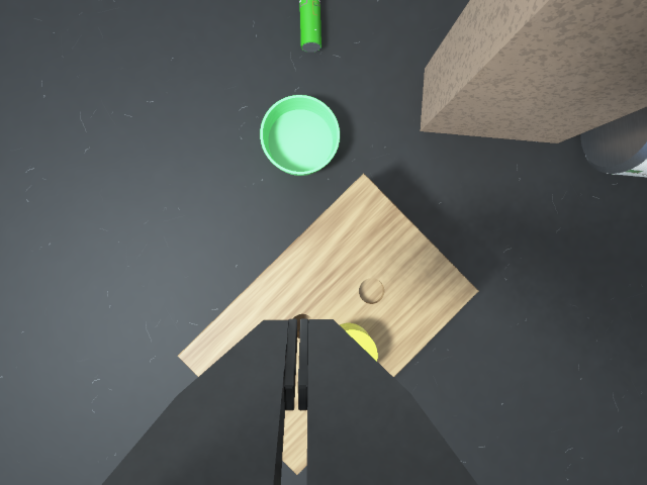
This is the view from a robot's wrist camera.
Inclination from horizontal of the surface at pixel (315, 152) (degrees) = 0°
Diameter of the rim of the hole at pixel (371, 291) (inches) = 0.6 inches
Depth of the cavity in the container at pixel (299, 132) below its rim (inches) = 0.6 inches
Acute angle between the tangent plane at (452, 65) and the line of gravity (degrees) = 0°
